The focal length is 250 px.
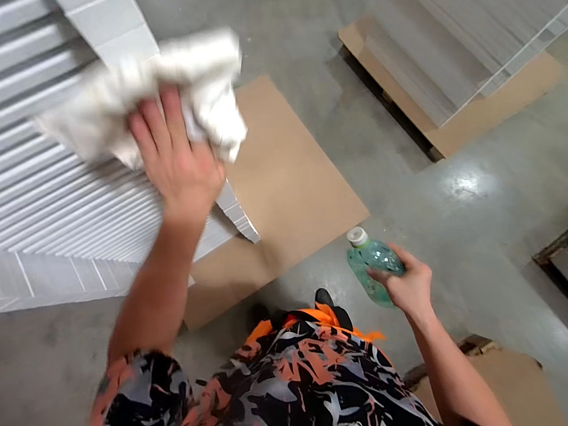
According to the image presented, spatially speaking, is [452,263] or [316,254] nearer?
[316,254]

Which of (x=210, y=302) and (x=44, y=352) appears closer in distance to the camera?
(x=210, y=302)

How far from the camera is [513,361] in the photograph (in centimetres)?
117.7

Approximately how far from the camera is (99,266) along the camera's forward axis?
0.680 metres

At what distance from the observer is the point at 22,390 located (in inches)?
52.42

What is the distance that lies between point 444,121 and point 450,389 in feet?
5.111

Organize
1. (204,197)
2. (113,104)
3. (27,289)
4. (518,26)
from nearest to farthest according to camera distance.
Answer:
(113,104) < (204,197) < (27,289) < (518,26)

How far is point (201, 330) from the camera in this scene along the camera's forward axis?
1.260 m

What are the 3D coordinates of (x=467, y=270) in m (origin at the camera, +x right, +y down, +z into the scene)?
(1.176, 0.369, 1.571)

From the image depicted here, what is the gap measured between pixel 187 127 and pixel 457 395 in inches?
20.72

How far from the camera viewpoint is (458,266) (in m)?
1.588

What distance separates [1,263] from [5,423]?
1620 millimetres

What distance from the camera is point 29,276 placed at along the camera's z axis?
45.9cm

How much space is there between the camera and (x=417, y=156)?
66.33 inches

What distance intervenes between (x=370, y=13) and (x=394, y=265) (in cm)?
177.7

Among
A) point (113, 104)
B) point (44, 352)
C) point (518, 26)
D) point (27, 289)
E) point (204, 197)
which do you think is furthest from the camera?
point (44, 352)

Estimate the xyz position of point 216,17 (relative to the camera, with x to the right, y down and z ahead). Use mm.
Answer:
(-502, -1460, 1843)

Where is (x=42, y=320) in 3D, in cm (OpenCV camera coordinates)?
(-137.4, 61.0, 139.1)

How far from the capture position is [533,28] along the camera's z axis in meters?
0.918

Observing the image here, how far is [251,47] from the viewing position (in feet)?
5.832

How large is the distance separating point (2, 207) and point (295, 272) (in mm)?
1245

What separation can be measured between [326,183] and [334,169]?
3.63 inches

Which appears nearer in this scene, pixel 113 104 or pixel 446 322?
pixel 113 104
